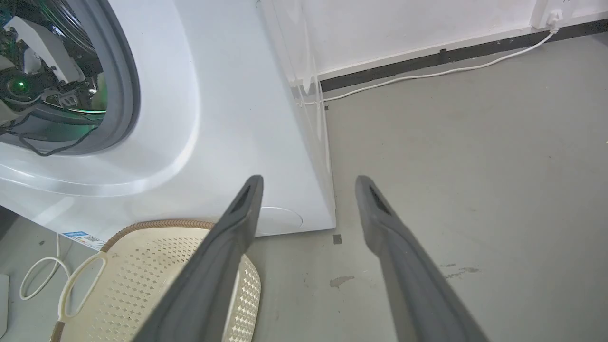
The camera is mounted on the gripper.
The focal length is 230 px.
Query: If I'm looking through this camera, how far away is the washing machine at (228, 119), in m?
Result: 0.254 m
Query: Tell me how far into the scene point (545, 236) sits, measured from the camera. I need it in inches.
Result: 14.9 in
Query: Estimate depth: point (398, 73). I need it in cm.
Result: 76.0 cm
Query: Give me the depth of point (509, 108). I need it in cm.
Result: 56.3 cm
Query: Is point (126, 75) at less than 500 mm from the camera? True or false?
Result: true
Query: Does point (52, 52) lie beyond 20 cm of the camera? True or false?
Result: true
